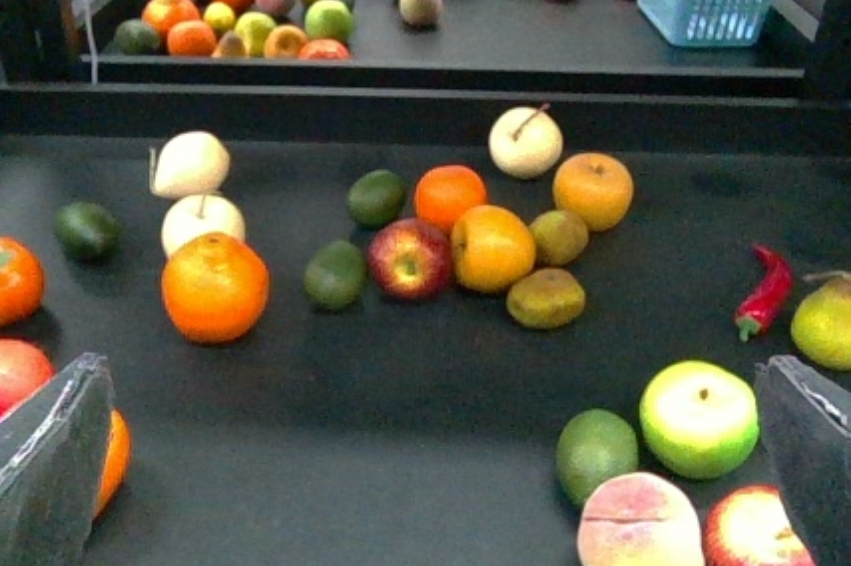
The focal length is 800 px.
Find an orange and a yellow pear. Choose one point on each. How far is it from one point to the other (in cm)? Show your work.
Orange: pixel (218, 285), depth ~ 68.7 cm
Yellow pear: pixel (842, 323), depth ~ 66.3 cm
Gap across the image ~ 53.0 cm
Depth gap = 68.7 - 66.3 = 2.4 cm
Total distance = sqrt(gap across the image**2 + depth gap**2) = sqrt(53.0**2 + 2.4**2) = 53.1 cm
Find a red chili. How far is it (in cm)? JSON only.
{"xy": [762, 289], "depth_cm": 75.6}
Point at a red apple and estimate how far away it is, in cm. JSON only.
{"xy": [407, 258], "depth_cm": 74.2}
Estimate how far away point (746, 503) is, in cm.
50.2
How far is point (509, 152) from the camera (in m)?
0.965
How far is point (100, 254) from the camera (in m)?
0.820
